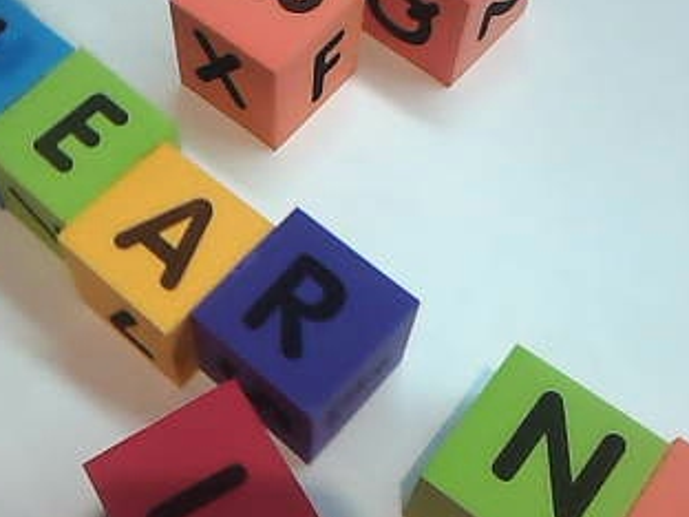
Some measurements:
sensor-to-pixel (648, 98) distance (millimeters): 407
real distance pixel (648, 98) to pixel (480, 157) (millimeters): 72
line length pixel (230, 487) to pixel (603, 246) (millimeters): 173
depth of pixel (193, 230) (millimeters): 314
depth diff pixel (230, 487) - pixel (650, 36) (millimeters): -140
